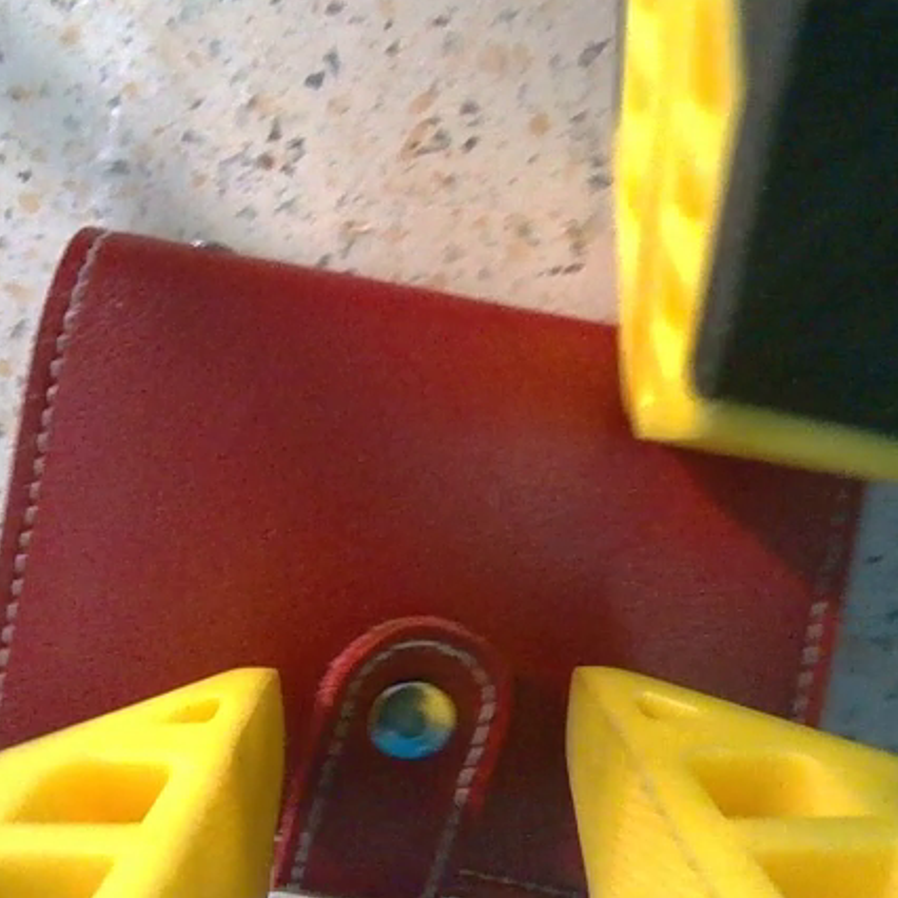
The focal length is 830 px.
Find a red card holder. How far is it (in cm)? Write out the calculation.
Position in the image: (359, 487)
Edge pixels: (5, 522), (825, 679)
Apparent size = sqrt((825 - 5)**2 + (679 - 522)**2) = 835 px
Real size ~ 10.4 cm
Distance = focal length * real size / apparent size = 830 * 10.4 / 835 = 10.3 cm
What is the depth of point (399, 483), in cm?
10.0
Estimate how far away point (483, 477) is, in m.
0.10
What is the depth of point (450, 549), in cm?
10.0
